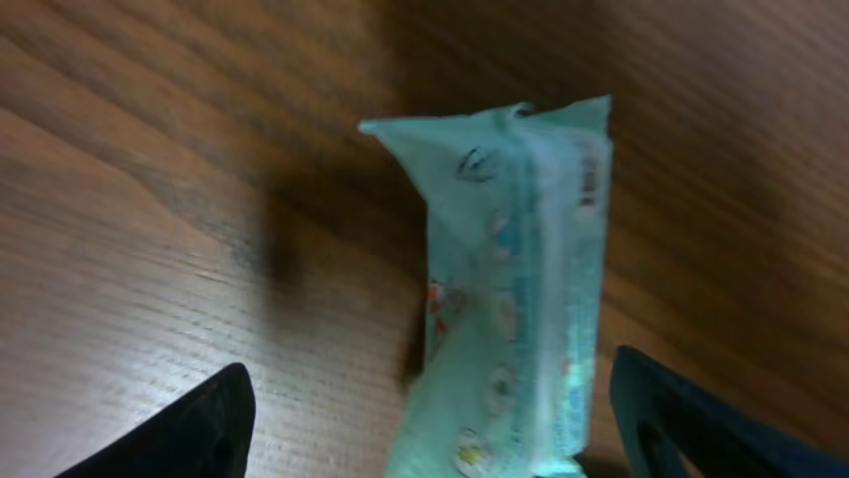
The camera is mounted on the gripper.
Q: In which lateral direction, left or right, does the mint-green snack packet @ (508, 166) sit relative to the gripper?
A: Right.
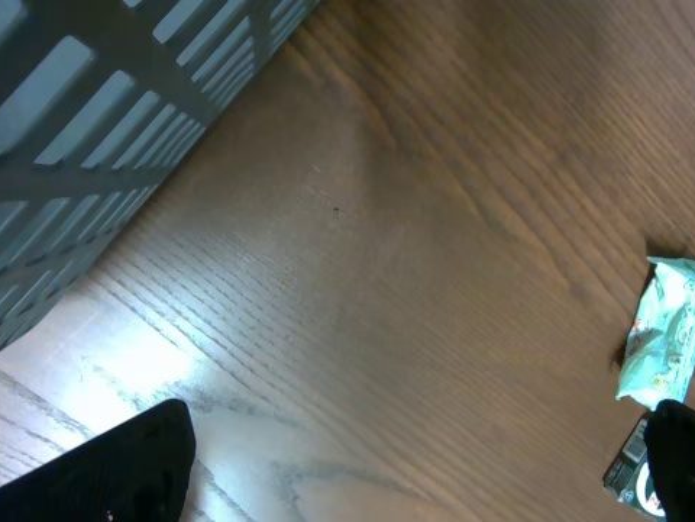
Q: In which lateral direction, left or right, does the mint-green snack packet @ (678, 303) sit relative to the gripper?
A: Right.
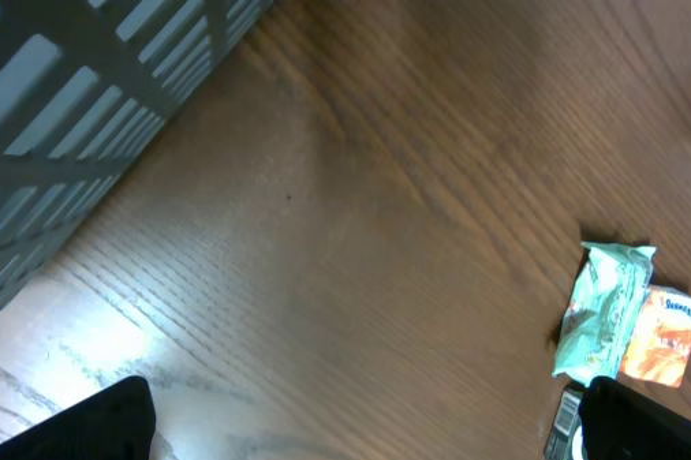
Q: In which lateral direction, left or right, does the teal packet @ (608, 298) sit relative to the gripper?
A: Right.
